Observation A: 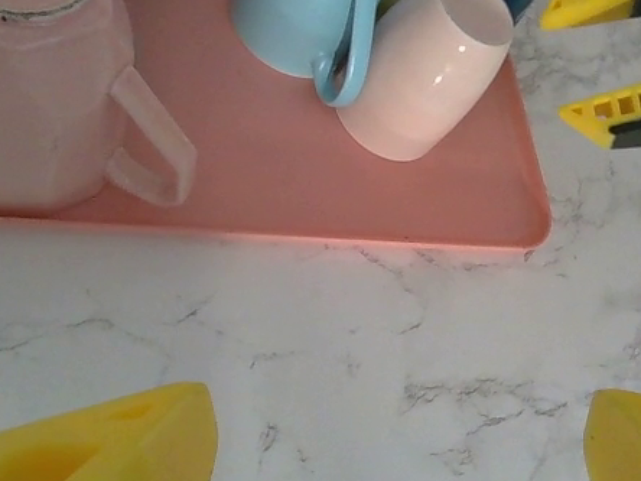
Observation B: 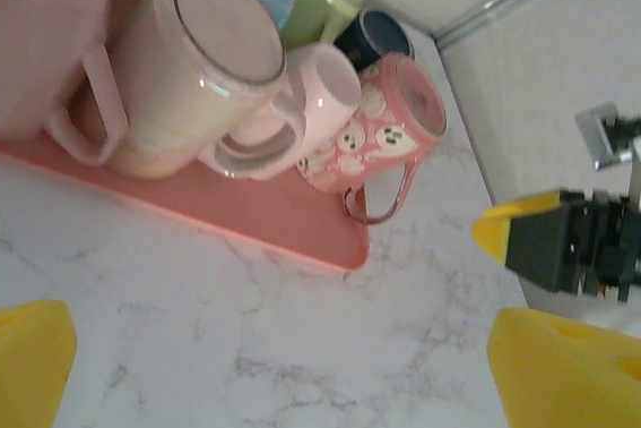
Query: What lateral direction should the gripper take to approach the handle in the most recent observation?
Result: left
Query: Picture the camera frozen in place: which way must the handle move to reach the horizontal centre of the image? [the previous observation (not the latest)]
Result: right
